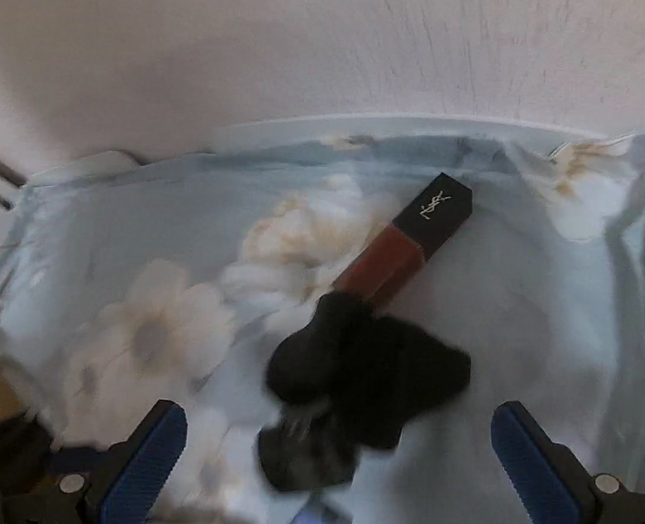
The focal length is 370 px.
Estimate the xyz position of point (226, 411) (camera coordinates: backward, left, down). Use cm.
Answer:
(-18.0, 5.2, 7.9)

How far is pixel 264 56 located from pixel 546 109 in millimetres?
129

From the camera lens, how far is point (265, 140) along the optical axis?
0.216 metres

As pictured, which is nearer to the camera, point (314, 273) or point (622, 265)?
point (622, 265)

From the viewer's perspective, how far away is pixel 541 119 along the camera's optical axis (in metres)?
0.131

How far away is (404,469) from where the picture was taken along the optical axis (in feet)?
0.457

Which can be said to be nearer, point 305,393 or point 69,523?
point 69,523

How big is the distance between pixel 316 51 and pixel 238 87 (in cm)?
5.4

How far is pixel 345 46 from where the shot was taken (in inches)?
5.46

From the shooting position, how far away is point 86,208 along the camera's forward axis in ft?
1.083

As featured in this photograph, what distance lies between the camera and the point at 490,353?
14.7cm

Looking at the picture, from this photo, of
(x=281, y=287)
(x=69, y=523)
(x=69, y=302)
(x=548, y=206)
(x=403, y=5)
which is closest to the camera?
(x=69, y=523)

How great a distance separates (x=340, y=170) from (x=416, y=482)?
0.557ft

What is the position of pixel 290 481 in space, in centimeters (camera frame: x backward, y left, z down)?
(-12.9, 1.4, 8.8)

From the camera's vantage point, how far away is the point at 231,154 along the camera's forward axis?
240 millimetres

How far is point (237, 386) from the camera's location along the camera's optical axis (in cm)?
18.5

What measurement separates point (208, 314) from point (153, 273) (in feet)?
0.221

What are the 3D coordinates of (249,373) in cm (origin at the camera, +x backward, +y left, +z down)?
(-18.5, 3.9, 5.8)

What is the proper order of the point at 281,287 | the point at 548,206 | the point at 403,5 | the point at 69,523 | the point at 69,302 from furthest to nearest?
the point at 69,302, the point at 281,287, the point at 548,206, the point at 403,5, the point at 69,523

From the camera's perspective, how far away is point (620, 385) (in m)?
0.114

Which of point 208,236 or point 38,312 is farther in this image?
point 38,312

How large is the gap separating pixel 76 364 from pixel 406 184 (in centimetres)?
28.2

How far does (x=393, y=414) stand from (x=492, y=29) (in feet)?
0.497
